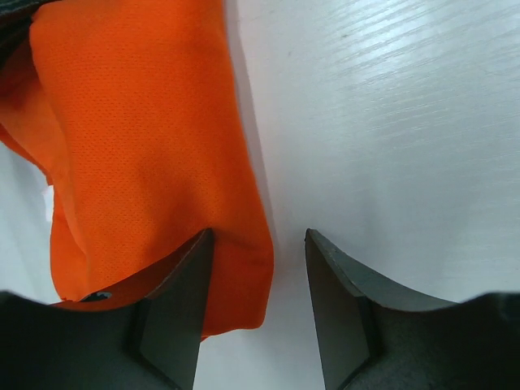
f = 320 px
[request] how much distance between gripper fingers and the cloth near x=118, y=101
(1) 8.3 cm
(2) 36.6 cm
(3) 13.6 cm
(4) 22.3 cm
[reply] (1) 8.3 cm
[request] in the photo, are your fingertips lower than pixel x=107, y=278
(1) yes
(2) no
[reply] (2) no
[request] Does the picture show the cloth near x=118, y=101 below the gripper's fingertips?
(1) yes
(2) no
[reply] (2) no
